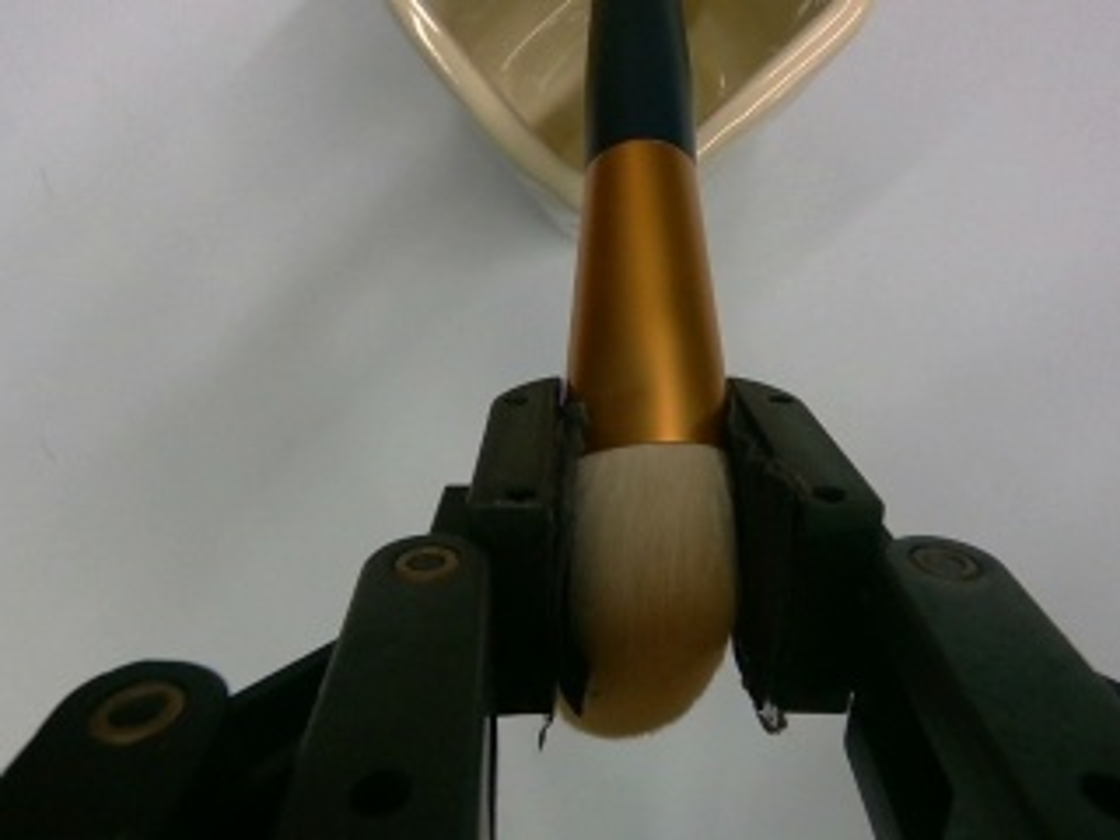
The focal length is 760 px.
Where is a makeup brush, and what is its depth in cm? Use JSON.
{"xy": [649, 603], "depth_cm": 8.2}
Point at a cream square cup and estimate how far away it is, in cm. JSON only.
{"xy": [502, 47], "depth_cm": 24.4}
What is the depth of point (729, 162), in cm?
24.7
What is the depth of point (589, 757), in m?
0.285
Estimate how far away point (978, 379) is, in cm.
25.6
